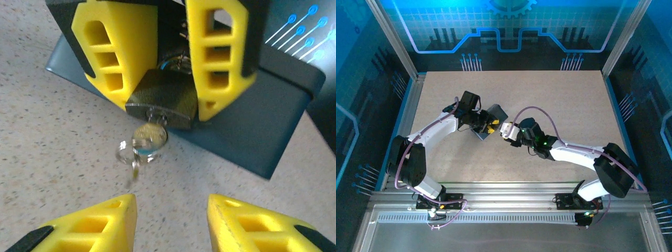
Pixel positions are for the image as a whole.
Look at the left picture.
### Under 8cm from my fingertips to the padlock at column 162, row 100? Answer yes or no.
Yes.

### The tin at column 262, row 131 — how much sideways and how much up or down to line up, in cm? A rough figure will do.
Right 6cm and up 2cm.

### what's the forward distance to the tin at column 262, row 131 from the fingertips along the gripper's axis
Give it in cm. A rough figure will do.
Around 4cm.

